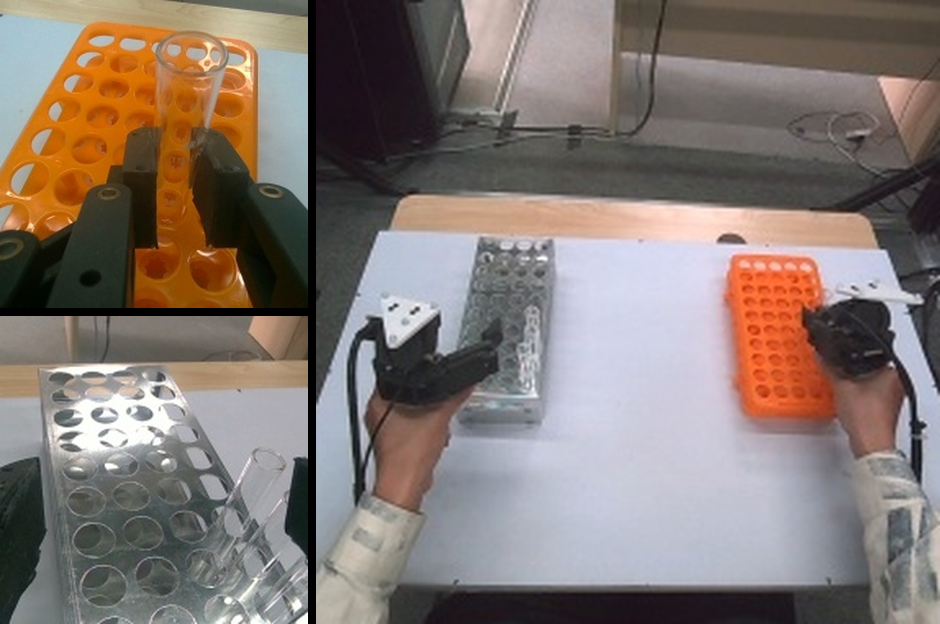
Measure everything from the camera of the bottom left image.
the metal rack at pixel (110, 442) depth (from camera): 213 millimetres.
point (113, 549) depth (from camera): 162 millimetres.
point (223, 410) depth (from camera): 390 millimetres.
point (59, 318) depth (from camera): 2101 millimetres.
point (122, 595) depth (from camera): 147 millimetres.
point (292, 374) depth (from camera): 518 millimetres.
